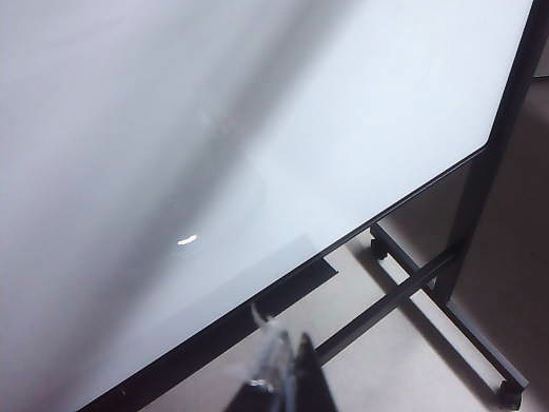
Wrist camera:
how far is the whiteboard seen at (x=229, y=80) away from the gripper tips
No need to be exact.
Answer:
~28 centimeters
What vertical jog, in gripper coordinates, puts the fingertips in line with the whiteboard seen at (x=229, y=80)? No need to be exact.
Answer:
4 centimeters down
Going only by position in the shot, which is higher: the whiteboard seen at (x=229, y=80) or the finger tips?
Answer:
the whiteboard seen at (x=229, y=80)
